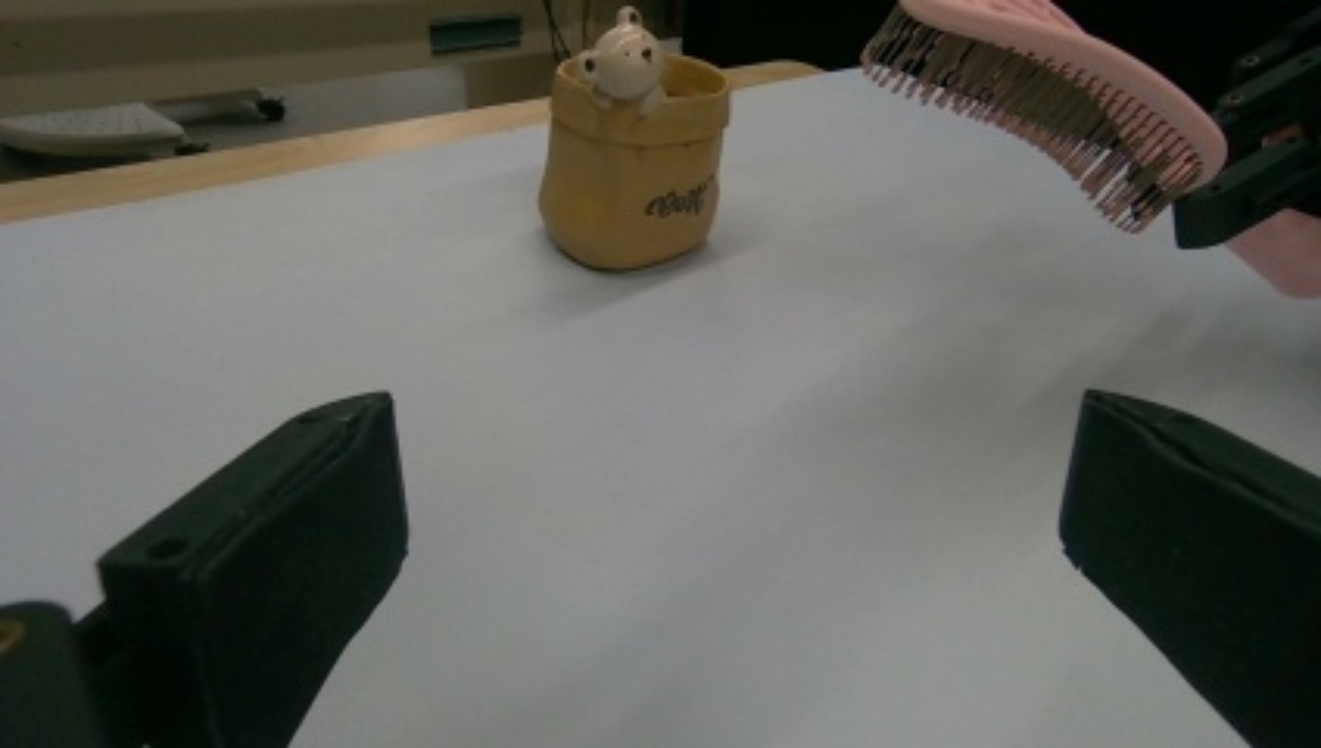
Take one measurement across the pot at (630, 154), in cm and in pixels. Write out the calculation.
True span ≈ 7.5 cm
Edge pixels: (550, 130), (720, 152)
Span in the image = sqrt((720 - 550)^2 + (152 - 130)^2) = 171 px
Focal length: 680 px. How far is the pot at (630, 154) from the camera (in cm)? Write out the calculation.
Distance = focal length * true span / span in the image = 680 * 7.5 / 171 = 29.8 cm
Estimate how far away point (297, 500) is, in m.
0.067
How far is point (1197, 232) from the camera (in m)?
0.234
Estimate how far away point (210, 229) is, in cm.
30.6
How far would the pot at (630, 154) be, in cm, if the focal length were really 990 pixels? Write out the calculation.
Distance = focal length * true span / span in the image = 990 * 7.5 / 171 = 43.4 cm
